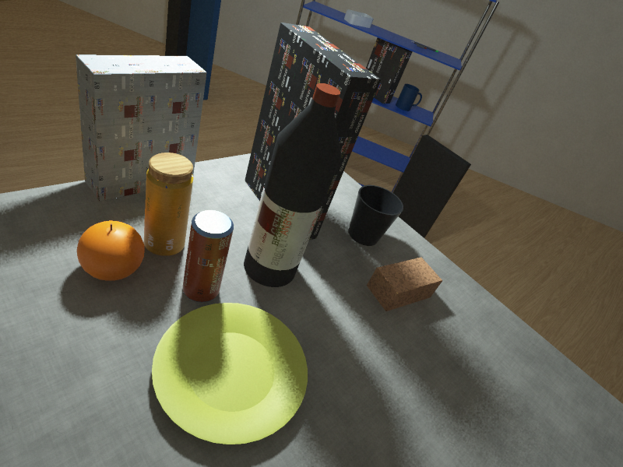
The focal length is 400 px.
### please estimate depth for pixel column 198, row 427
(A) 28.6 cm
(B) 12.3 cm
(C) 43.7 cm
(D) 18.8 cm
(C)

### Estimate, in the real 3D scene, the distance from the can at column 206, row 254 to the box at column 135, row 117.
(A) 57.7 cm
(B) 26.5 cm
(B)

### Depth estimate for the bottle at column 294, row 191, please.
(A) 52.0 cm
(B) 212.2 cm
(C) 105.1 cm
(A)

